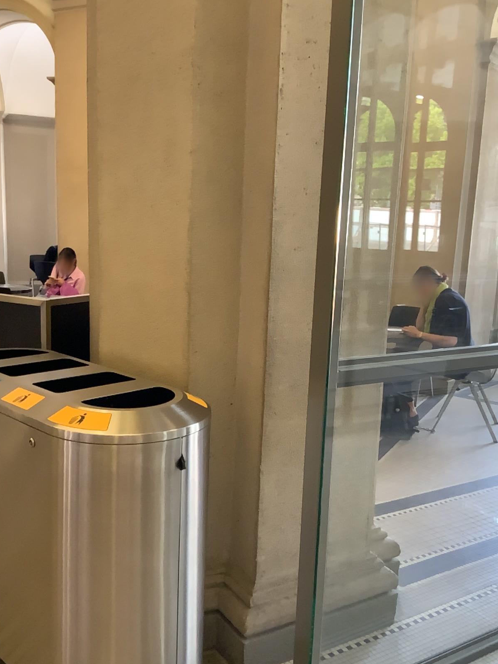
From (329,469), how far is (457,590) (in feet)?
3.44

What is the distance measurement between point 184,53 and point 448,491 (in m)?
2.94

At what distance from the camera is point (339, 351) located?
232 centimetres

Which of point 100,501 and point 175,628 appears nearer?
point 100,501

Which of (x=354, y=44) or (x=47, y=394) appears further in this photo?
(x=47, y=394)

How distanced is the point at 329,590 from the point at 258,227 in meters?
1.39

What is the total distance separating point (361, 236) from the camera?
237 cm

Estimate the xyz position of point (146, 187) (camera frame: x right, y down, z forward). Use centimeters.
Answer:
(-36, -51, 237)

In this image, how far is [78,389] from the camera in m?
2.08

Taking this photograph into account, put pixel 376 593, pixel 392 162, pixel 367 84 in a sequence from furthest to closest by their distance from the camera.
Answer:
1. pixel 376 593
2. pixel 392 162
3. pixel 367 84

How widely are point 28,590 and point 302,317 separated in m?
1.23

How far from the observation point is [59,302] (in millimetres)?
2977

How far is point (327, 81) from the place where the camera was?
1741mm

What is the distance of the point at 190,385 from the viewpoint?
233 cm

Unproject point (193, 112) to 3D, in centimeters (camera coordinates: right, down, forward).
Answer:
(-18, -71, 217)

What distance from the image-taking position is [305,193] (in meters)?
2.16

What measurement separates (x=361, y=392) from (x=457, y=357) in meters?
0.44

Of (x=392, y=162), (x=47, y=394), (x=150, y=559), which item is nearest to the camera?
(x=150, y=559)

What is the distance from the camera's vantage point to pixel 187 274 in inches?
89.4

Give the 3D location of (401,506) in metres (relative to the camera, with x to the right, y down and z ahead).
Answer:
(0.86, 0.99, 3.73)

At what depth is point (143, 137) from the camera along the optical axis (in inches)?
92.9

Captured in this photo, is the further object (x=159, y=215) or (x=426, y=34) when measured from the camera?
(x=426, y=34)

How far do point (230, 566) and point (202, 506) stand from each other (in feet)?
0.78
